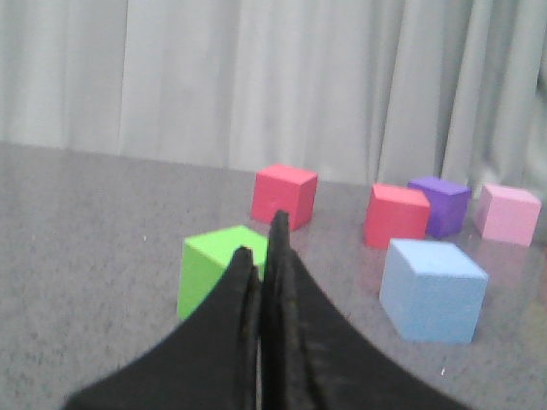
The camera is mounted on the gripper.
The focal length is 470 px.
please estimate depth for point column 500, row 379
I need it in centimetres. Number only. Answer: 35.7
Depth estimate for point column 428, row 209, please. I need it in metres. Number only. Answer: 0.539
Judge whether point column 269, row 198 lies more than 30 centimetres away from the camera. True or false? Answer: true
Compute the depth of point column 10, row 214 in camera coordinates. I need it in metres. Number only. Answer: 0.516
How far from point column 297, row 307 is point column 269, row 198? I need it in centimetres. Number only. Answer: 49.5
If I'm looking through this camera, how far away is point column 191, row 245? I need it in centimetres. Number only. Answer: 35.3
